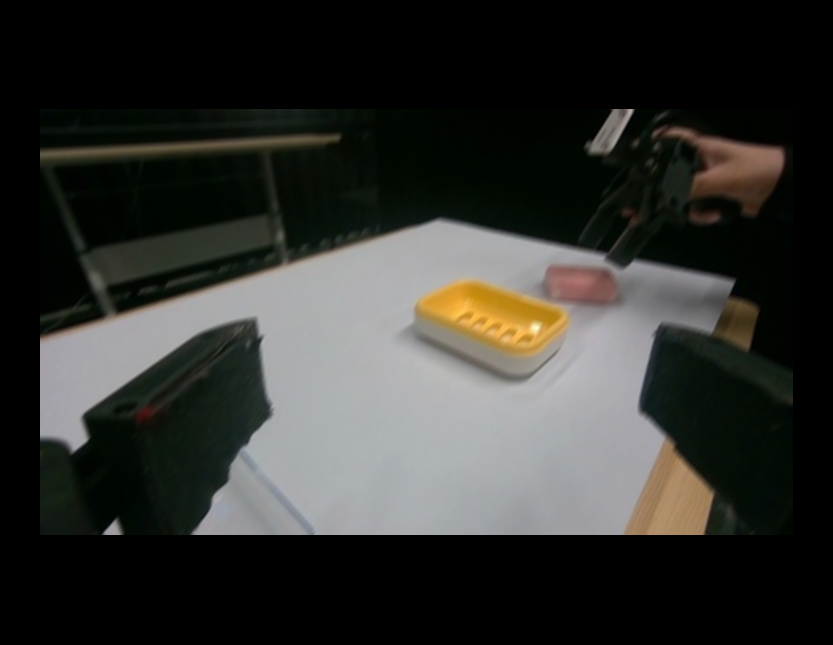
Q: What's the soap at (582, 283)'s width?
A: Approx. 44 millimetres.
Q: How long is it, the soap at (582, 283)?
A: Approx. 79 millimetres.
